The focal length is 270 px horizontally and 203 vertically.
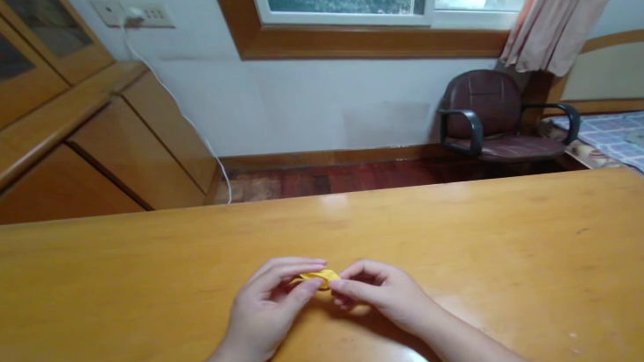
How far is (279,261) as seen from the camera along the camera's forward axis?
0.287 metres

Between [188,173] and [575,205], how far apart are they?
1.611 metres

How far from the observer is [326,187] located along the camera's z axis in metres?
1.716

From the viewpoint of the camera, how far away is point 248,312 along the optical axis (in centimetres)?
25.1

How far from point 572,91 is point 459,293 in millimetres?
1824

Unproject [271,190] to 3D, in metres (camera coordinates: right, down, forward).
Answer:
(-0.290, 0.087, 1.773)

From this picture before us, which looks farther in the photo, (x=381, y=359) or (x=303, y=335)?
(x=303, y=335)

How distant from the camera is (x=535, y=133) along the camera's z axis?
4.839ft

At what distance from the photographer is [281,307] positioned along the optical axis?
0.825 feet

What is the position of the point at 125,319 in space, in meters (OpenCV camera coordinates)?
(-0.241, 0.228, 0.358)

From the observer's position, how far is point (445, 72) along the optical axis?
164.2 cm

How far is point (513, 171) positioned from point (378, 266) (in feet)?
6.322

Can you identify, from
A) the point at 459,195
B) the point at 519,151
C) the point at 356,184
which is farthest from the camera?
the point at 356,184

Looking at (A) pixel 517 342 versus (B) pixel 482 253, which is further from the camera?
(B) pixel 482 253

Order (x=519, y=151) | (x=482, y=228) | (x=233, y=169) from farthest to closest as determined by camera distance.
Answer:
(x=233, y=169)
(x=519, y=151)
(x=482, y=228)

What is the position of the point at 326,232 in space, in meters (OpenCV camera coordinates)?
(0.005, 0.110, 0.451)

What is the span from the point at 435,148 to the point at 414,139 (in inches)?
7.96

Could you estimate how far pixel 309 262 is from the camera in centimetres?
28.2

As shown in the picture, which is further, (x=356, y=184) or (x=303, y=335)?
(x=356, y=184)

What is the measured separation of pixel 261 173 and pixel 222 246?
156.1cm

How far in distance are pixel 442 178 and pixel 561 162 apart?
0.705m

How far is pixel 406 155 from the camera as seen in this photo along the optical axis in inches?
74.48

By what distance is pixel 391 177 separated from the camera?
1.753 m
